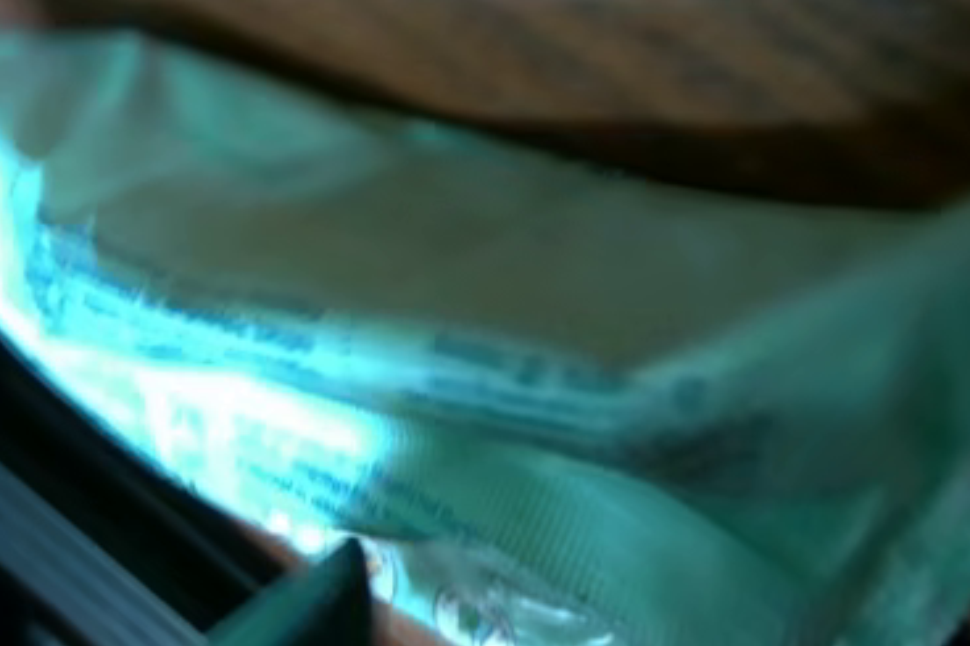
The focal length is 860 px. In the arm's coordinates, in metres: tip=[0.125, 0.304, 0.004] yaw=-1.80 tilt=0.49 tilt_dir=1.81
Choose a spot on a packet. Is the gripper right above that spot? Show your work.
Packet: pixel (689, 423)
Spot straight below the gripper: (594, 587)
Offset right in the picture ≈ 0.010 m
Offset up in the picture ≈ 0.035 m
Picture right, in the arm's axes = (cos(yaw), sin(yaw)) = (cos(-1.80), sin(-1.80)) = (-0.227, -0.974)
Picture up, in the arm's axes = (-sin(yaw), cos(yaw)) = (0.974, -0.227)
Move = offset right · picture right + offset up · picture up = 0.010 · (-0.227, -0.974) + 0.035 · (0.974, -0.227) = (0.032, -0.018) m
Target = tip + move = (0.125, 0.304) + (0.032, -0.018) = (0.157, 0.286) m
Length of the move = √(0.032² + (-0.018)²) = 0.037 m
Lined up (within 0.02 m)? 0.037 ≥ 0.02, so no
